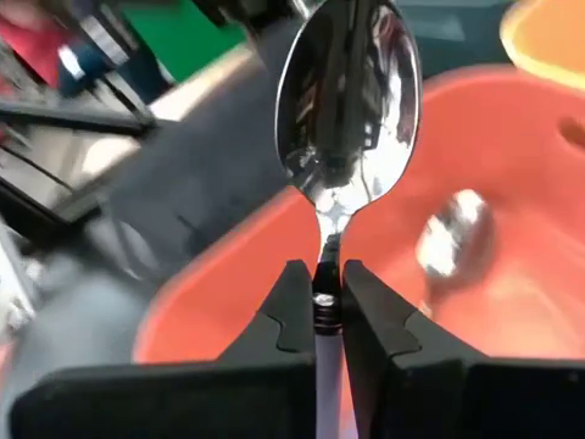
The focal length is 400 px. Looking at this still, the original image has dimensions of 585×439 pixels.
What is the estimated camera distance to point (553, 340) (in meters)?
0.17

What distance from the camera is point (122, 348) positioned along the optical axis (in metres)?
0.32

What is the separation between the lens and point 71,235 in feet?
1.60

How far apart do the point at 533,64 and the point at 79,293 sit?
0.42 meters

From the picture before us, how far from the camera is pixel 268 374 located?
35 millimetres

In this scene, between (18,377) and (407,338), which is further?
(18,377)

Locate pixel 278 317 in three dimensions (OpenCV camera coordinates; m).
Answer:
(-0.003, 0.018, 0.072)

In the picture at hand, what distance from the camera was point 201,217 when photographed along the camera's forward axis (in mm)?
345

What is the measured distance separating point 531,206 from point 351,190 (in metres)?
0.15

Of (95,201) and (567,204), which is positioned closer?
(567,204)

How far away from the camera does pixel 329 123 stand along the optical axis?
10.1 centimetres

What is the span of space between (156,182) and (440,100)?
0.22m

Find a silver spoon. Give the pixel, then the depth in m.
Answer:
(347,90), 0.100 m

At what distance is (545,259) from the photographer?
191 millimetres

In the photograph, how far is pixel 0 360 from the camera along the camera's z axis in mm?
403

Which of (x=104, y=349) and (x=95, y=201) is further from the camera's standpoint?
(x=95, y=201)

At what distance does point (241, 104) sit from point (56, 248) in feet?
1.04

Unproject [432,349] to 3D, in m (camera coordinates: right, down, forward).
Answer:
(0.021, 0.020, 0.061)
